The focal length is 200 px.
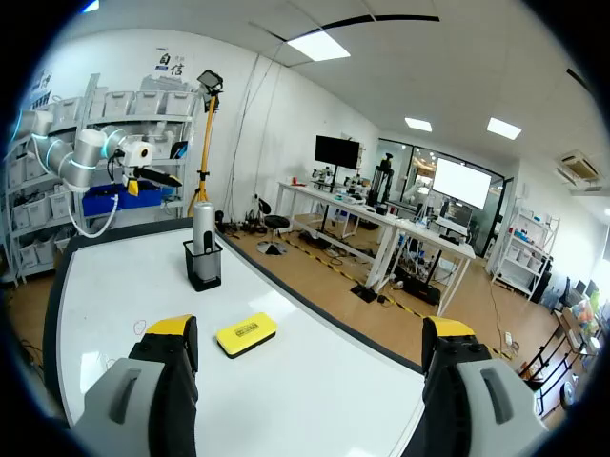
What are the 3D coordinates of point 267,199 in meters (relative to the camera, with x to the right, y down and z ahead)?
(-0.702, -0.553, 3.221)

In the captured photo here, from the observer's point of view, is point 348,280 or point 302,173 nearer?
point 348,280

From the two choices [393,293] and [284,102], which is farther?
[284,102]

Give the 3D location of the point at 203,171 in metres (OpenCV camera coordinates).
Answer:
(-1.003, -0.577, 1.641)

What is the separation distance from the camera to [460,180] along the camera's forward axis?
5.024 ft

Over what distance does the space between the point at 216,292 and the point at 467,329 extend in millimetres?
461

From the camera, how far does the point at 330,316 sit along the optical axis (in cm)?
42.7

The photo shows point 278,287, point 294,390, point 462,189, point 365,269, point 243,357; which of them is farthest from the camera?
point 365,269

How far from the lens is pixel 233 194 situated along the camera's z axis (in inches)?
106.96

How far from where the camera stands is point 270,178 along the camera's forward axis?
3.118m

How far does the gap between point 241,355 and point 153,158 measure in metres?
1.894

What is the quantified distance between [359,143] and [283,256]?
5.310 ft

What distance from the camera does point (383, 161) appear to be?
395.8 centimetres

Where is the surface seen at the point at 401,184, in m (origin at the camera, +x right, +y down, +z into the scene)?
(2.685, -1.434, 5.346)

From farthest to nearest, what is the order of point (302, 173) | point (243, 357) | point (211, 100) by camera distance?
point (302, 173) → point (211, 100) → point (243, 357)

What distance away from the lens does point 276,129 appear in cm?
285.0

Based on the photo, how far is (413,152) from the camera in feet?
16.217

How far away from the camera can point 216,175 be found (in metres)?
2.404

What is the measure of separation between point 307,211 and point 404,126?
344.2 centimetres

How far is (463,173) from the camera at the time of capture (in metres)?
1.495

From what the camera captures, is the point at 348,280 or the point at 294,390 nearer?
the point at 294,390

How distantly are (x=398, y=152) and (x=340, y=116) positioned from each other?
7.756ft

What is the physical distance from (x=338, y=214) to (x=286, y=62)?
3.080 metres
